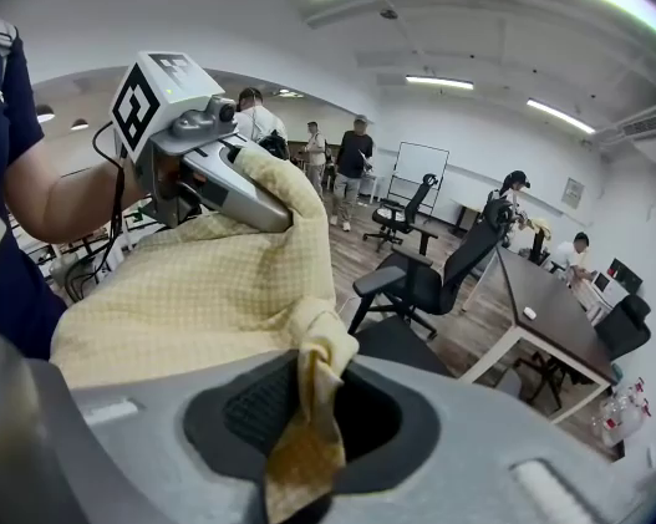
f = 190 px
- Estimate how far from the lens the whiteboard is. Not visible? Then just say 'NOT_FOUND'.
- About 14.1 ft
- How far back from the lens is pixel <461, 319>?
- About 5.9 ft
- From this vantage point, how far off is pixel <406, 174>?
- About 15.2 ft
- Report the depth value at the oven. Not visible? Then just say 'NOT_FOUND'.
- NOT_FOUND
